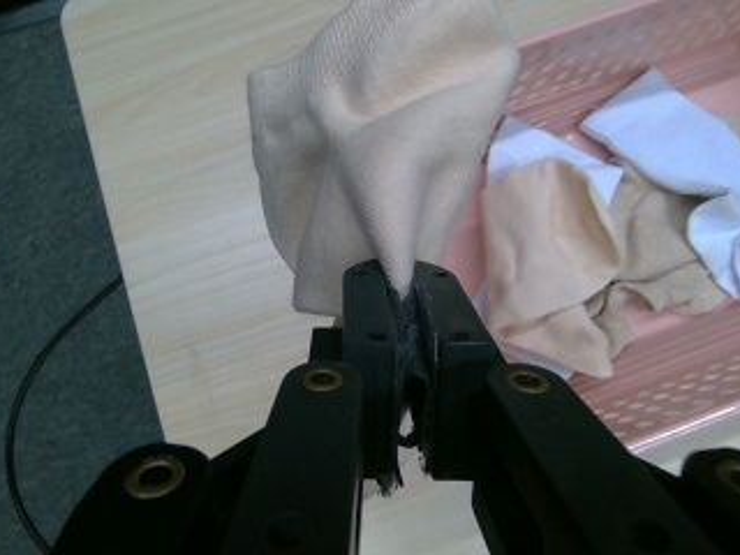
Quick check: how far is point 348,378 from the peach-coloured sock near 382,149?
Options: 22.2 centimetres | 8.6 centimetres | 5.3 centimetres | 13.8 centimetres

5.3 centimetres

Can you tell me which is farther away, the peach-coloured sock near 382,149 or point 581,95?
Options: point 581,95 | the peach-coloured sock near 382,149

point 581,95

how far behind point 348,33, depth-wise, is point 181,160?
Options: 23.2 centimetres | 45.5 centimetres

23.2 centimetres

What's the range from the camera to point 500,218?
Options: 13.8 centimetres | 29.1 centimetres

29.1 centimetres

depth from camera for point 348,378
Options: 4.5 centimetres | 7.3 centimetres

7.3 centimetres

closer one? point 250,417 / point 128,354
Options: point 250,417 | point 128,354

point 250,417

